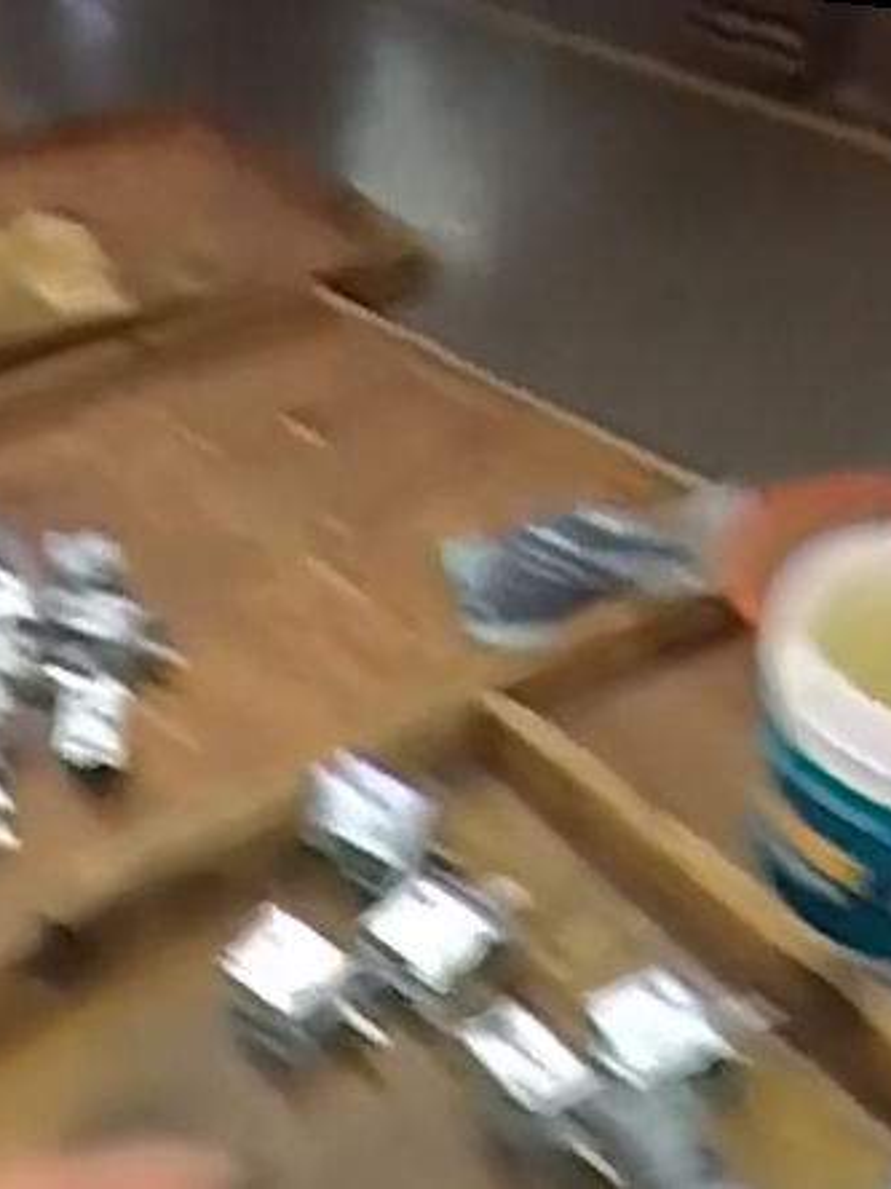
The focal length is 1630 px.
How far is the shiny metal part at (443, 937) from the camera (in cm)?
54.6
